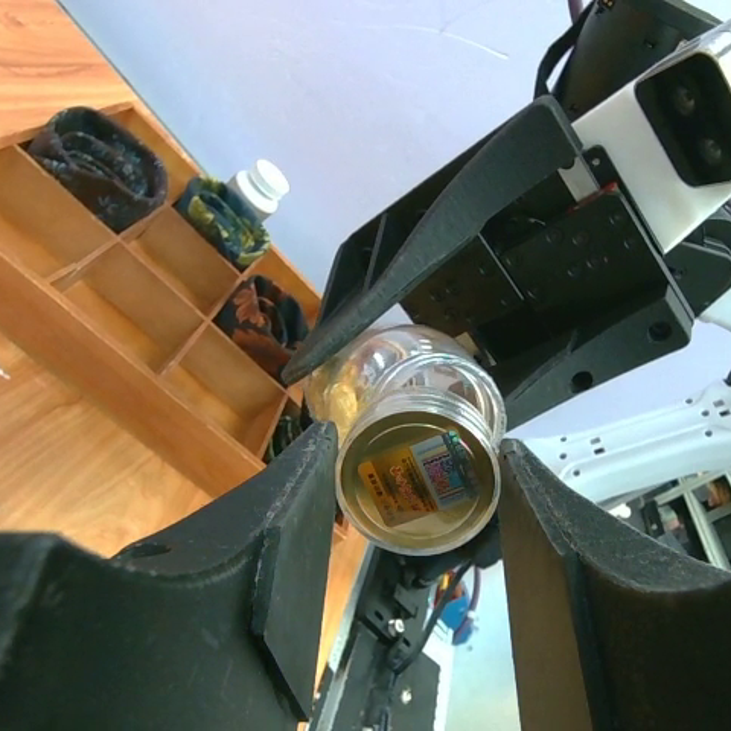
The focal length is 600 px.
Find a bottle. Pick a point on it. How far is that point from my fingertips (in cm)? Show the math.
Where the fingertips would meet: pixel (419, 445), depth ≈ 14.9 cm
Bottle: pixel (262, 186), depth ≈ 58.1 cm
Forward = object depth − fingertip depth = 58.1 − 14.9 = 43.2 cm
Right of the fingertips ≈ -15.5 cm
Down from the fingertips ≈ -19.9 cm
Distance = √(forward² + right² + down²) = √(43.2² + (-15.5)² + (-19.9)²) = 50.0 cm
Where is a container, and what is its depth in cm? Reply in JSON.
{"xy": [414, 410], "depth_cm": 13.6}
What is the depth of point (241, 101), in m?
0.72
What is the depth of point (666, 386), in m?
0.82
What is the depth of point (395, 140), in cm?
71.7
